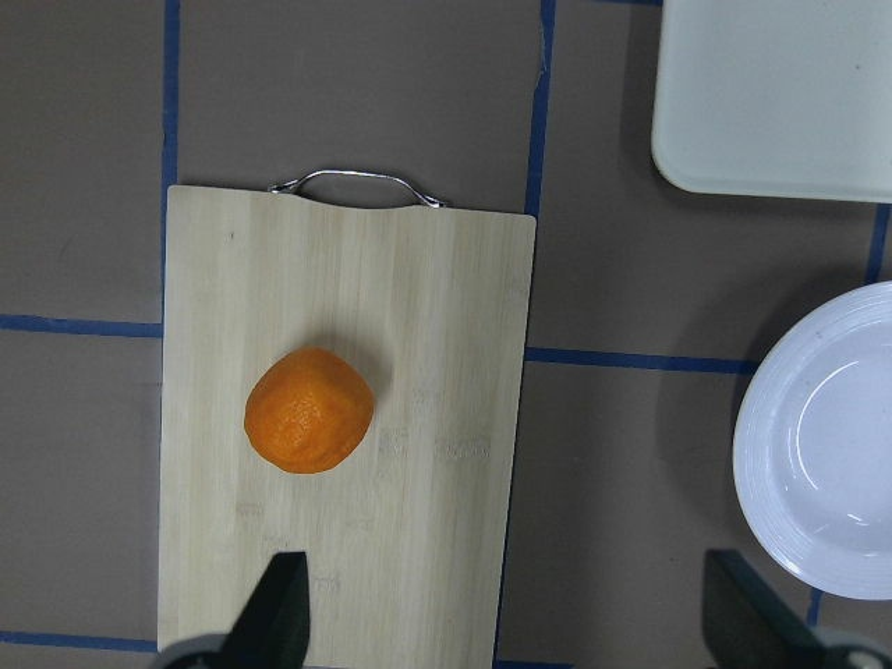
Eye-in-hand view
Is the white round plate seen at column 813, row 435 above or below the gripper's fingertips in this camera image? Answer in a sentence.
The white round plate seen at column 813, row 435 appears above the gripper's fingertips in the camera image.

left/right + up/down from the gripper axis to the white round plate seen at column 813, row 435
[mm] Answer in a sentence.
The alignment correction needed for the white round plate seen at column 813, row 435 in the end effector's frame is 242 millimetres right and 46 millimetres down.

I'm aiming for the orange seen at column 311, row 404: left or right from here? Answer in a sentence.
Measured against the claw, the orange seen at column 311, row 404 lies left.

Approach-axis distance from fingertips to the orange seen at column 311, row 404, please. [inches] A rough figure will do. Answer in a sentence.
Looking down the gripper's axis, the fingertips are behind the orange seen at column 311, row 404 by 9 inches.

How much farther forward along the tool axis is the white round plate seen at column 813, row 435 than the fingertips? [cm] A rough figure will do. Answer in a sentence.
Measured along the approach axis, the fingertips are short of the white round plate seen at column 813, row 435 by 30 centimetres.

